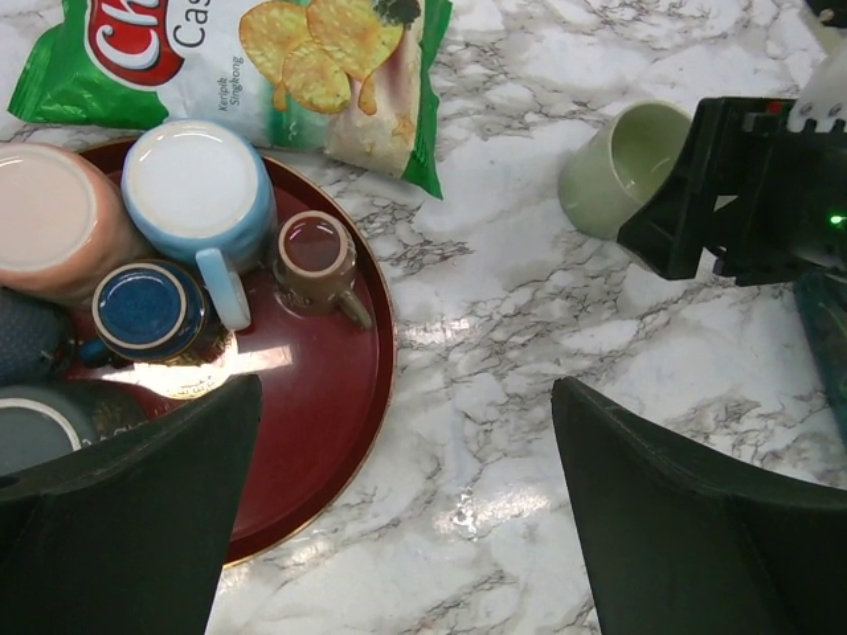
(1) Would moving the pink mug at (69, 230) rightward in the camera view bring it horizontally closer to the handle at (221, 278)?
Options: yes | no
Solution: yes
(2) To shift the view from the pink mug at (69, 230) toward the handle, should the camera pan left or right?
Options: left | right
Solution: right
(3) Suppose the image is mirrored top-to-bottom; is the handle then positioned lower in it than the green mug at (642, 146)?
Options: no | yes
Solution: no
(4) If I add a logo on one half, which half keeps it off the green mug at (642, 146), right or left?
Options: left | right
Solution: left
